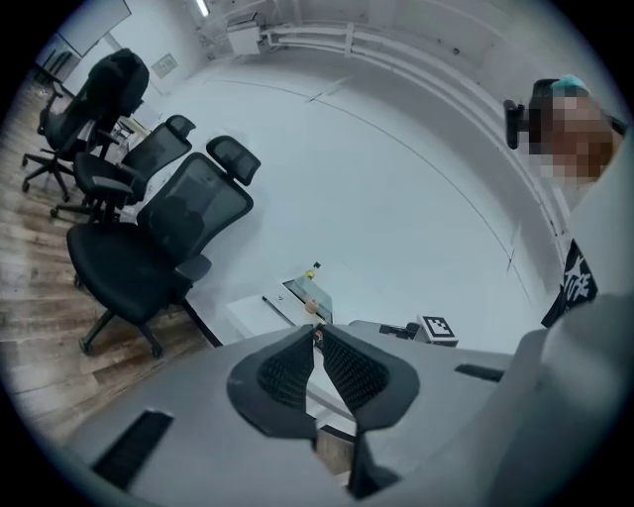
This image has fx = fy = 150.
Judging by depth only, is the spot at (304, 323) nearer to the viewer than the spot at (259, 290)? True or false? true
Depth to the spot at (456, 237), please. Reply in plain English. Close to 86.2 centimeters.
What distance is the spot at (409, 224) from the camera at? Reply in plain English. Around 89.5 centimeters.
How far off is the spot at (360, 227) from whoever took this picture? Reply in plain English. It's roughly 91.0 centimeters from the lens.
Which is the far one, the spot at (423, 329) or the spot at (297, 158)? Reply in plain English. The farther one is the spot at (297, 158).
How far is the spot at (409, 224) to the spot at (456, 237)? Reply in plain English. That's roughly 41.0 centimeters.
